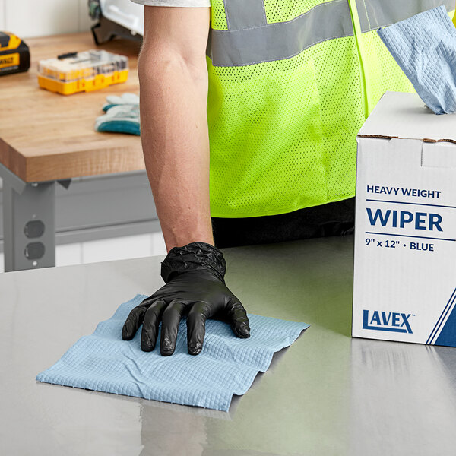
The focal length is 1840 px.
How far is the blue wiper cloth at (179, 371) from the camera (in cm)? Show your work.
Endpoints: (37, 379), (309, 326)
Actual size ≈ 34.1 cm
Size in pixels = √((309 - 37)² + (379 - 326)²) = 277 px
Distance from the camera = focal length × actual size / size in pixels = 1840 × 34.1 / 277 = 226.5 cm
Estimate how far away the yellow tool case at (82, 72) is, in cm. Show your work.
Endpoints: (37, 77), (128, 66)
Actual size ≈ 20.4 cm
Size in pixels = √((128 - 37)² + (77 - 66)²) = 92 px
Distance from the camera = focal length × actual size / size in pixels = 1840 × 20.4 / 92 = 408.0 cm
